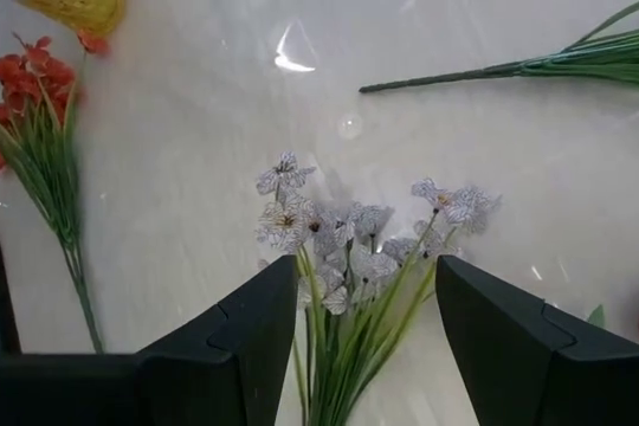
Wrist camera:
Should the stem near (498, 71) go left or right if it is to be horizontally centred in this photo? Return JSON.

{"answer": "left"}

Would the fingertips undershoot the level of the stem near (498, 71) were the gripper moved 7 cm forward along its axis? Return JSON.

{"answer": true}

In the camera frame, which vertical direction should the end effector take to avoid the stem near (498, 71): down or up? Return JSON.

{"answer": "down"}

